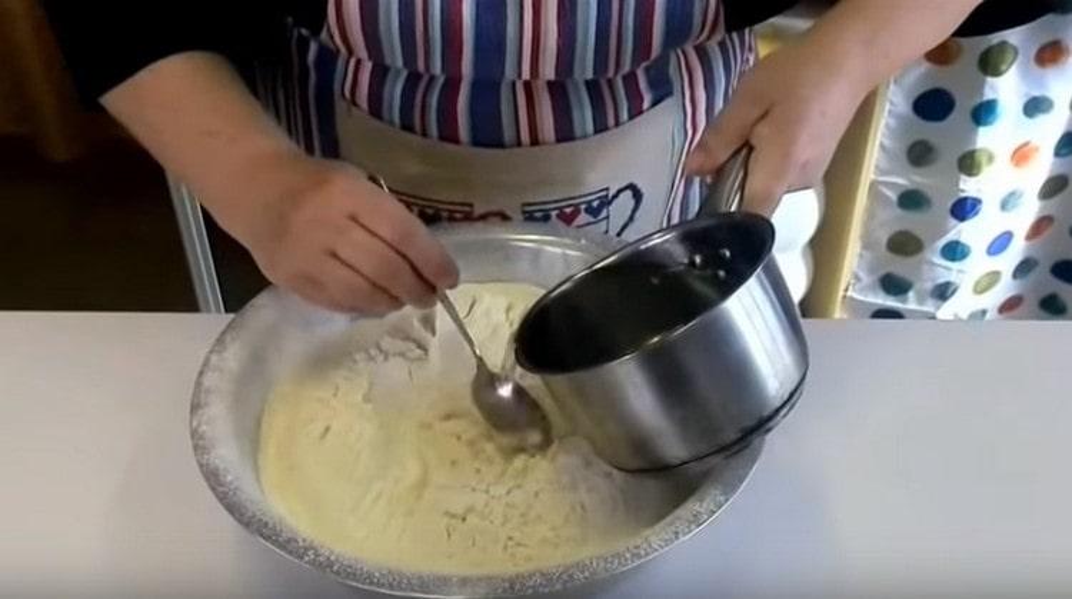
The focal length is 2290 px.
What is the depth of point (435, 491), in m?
1.31
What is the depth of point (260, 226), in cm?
136.1
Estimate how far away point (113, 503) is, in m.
1.34
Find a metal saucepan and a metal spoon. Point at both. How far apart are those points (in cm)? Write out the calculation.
Metal saucepan: at (673, 339), depth: about 118.0 cm
Metal spoon: at (499, 392), depth: about 132.9 cm
Difference in the image plane: about 9.8 cm
Depth difference = 132.9 - 118.0 = 14.9 cm
Total distance = sqrt(difference in the image plane^2 + depth difference^2) = sqrt(9.8^2 + 14.9^2) = 17.8 cm
